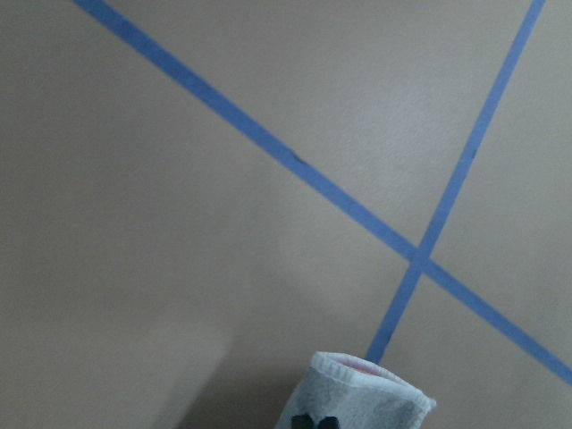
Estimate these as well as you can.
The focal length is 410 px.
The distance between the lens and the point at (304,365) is 227 mm.
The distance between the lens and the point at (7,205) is 186 mm.
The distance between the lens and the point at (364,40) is 270 mm.
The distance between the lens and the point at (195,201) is 217 mm.
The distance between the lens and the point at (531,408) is 285 mm.
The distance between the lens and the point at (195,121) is 222 mm.
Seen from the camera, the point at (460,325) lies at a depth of 272 mm.
